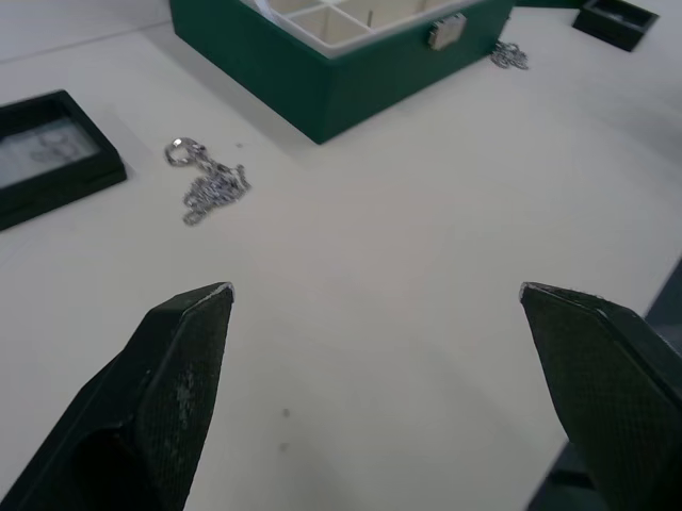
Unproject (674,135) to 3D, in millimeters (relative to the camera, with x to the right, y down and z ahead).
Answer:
(275, -99, 340)

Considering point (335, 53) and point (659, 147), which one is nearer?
point (335, 53)

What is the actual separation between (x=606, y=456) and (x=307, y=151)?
0.234 meters

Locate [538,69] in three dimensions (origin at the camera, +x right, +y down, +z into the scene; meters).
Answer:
(0.180, -0.170, 0.378)

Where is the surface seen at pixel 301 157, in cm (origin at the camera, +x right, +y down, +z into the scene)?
(-2.7, -6.3, 26.7)

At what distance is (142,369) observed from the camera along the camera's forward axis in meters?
0.061

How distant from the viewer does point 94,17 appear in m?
0.317

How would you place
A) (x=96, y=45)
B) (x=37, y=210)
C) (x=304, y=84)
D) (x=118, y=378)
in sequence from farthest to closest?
1. (x=96, y=45)
2. (x=304, y=84)
3. (x=37, y=210)
4. (x=118, y=378)

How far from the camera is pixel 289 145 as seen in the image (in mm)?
272

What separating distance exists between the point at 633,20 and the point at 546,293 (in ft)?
1.676

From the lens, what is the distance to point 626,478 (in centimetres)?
6.5

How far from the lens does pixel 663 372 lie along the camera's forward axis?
61 millimetres

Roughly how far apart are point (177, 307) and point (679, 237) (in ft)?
1.042

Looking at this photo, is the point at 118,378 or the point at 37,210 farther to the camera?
the point at 37,210

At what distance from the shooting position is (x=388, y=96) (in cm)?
28.8

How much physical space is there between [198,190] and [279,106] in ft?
0.259

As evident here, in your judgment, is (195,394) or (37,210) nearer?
(195,394)

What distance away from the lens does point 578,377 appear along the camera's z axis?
0.078 meters

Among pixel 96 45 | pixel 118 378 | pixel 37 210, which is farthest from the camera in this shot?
pixel 96 45

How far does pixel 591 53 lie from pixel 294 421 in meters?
0.454

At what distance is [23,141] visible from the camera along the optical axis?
0.233 meters

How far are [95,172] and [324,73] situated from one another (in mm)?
134

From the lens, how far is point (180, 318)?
0.237ft
